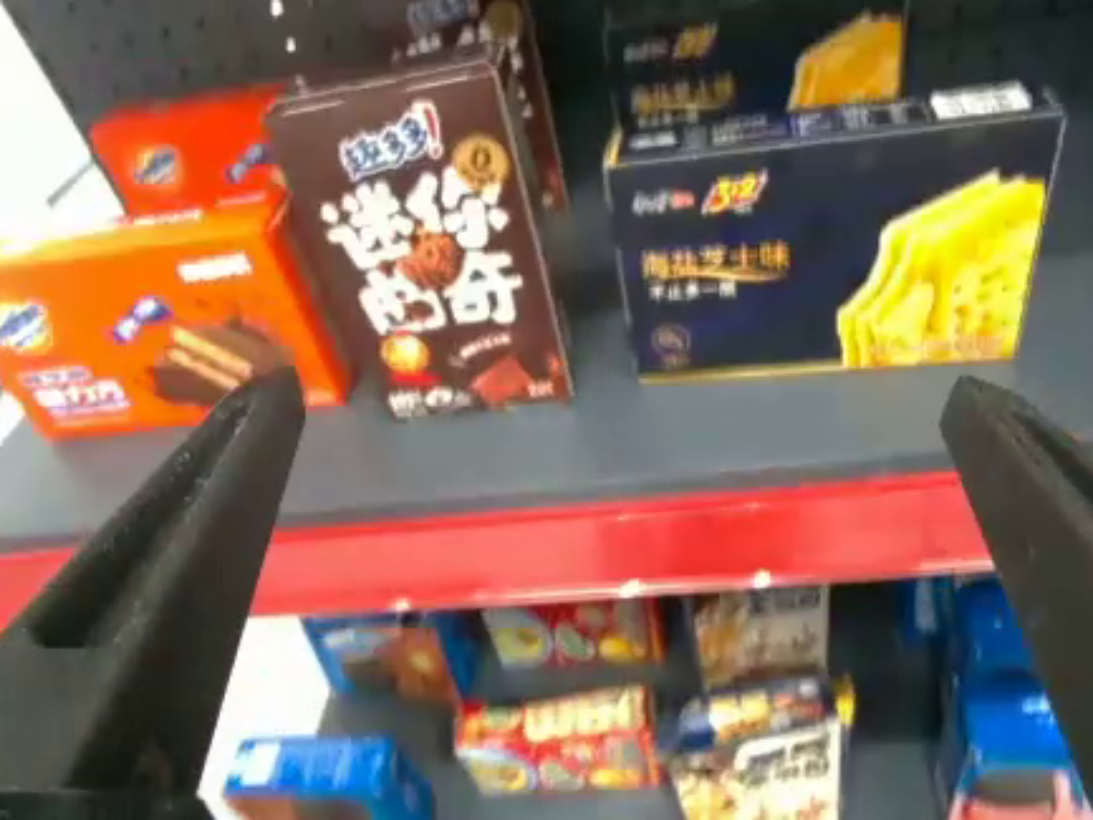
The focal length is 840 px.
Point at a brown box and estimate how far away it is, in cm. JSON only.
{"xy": [397, 147], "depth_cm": 30.3}
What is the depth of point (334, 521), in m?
0.359
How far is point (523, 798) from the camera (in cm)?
65.3
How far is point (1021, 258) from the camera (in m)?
0.318
